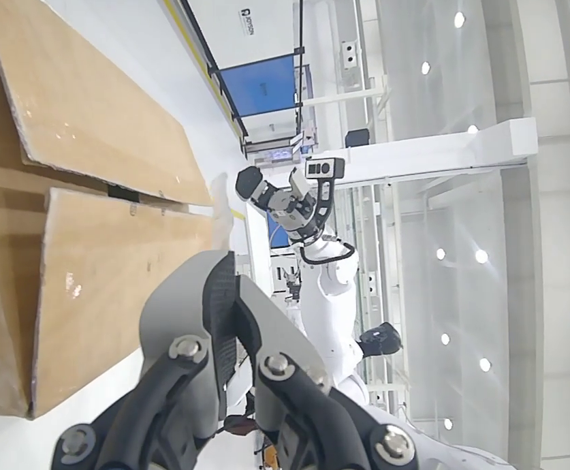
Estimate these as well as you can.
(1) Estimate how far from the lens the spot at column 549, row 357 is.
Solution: 456.5cm.
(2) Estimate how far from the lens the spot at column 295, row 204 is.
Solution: 54.4cm.
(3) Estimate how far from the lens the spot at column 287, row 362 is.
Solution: 8.8cm.
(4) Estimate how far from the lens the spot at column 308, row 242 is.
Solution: 58.4cm.
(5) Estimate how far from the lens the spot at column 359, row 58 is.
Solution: 609.5cm.
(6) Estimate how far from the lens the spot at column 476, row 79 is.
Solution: 529.2cm.
